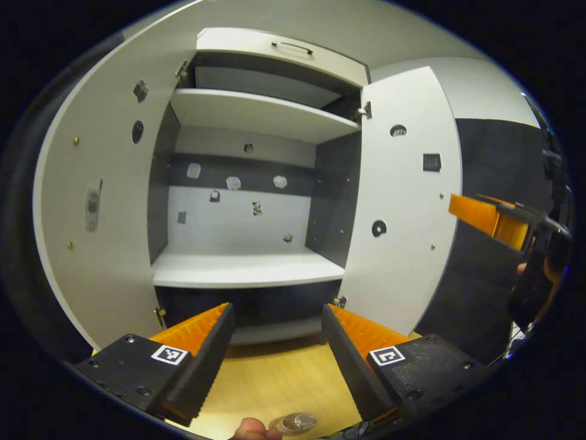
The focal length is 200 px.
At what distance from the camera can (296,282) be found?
42.4 centimetres

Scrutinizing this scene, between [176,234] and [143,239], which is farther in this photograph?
[176,234]

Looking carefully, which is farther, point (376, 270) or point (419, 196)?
point (376, 270)

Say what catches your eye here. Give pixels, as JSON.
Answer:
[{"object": "wooden bench", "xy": [276, 379]}]

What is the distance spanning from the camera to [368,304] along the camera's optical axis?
1.246ft

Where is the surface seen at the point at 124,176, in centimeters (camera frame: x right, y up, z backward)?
(-20.9, 6.3, -17.0)

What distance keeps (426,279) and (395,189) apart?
0.212m

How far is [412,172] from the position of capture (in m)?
0.321

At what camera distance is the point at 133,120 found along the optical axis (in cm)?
15.0

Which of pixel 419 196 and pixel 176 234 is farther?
pixel 176 234

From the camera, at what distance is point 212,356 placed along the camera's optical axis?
0.251 ft

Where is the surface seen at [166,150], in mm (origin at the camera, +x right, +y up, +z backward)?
(-327, 210, -401)

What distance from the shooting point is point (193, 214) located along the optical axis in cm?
56.9

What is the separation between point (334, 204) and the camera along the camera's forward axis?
0.575m

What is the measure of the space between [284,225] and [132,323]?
58.4 centimetres

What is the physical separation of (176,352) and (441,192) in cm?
39.2

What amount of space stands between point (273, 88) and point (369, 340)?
735mm

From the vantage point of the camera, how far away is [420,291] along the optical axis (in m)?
0.274
